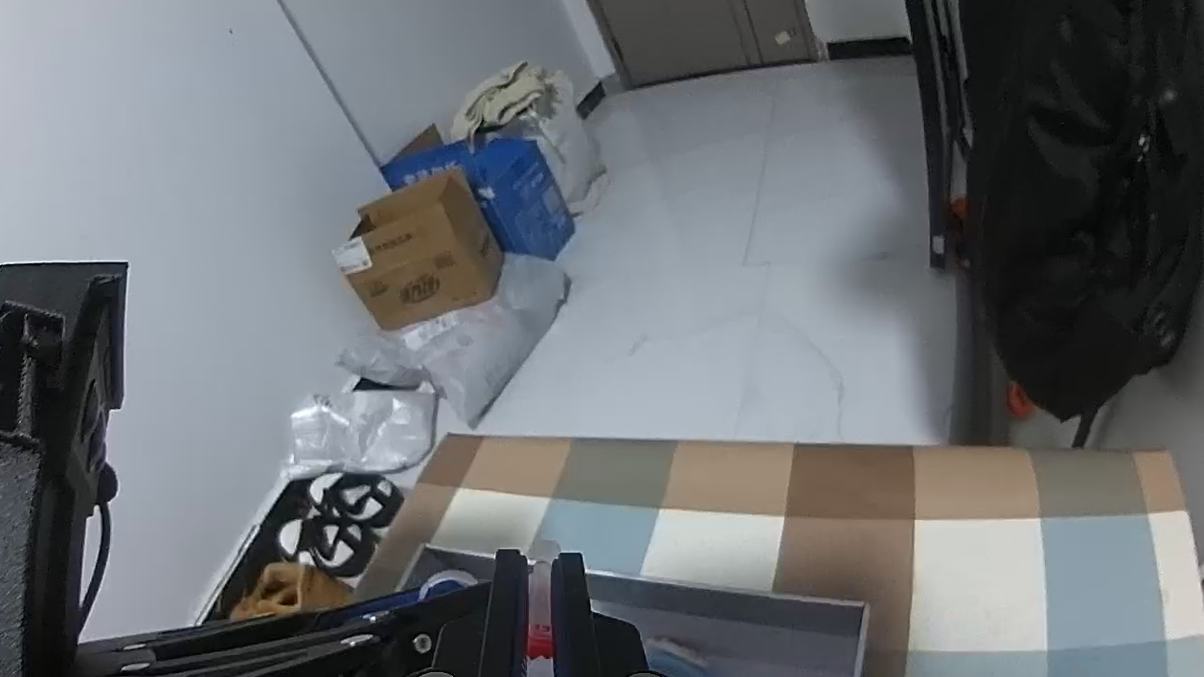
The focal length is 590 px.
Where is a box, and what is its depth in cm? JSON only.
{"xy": [420, 254], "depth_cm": 105.8}
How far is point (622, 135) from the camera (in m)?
1.842
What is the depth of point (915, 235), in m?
0.953
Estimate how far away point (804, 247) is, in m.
1.064
